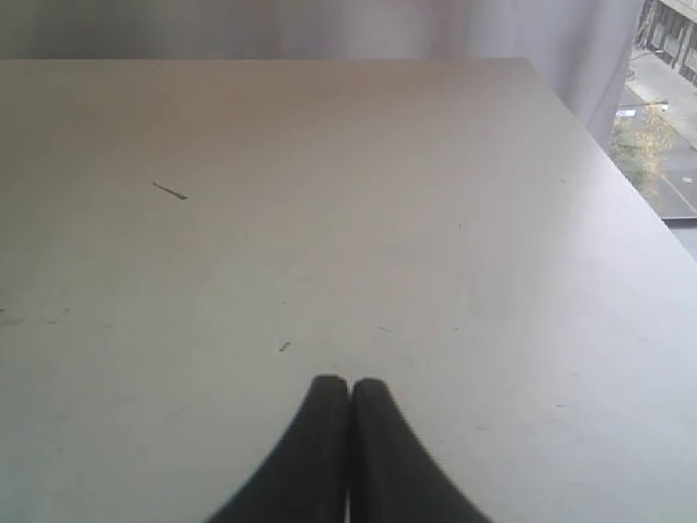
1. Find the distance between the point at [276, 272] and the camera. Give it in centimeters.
39.6 centimeters
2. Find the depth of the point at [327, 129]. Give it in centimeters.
54.3 centimeters
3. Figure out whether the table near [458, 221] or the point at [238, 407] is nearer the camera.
The point at [238, 407]
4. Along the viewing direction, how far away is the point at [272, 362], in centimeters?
33.7 centimeters
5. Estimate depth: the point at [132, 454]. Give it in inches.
11.6 inches
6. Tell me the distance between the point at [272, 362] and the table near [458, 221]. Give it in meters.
0.170 meters
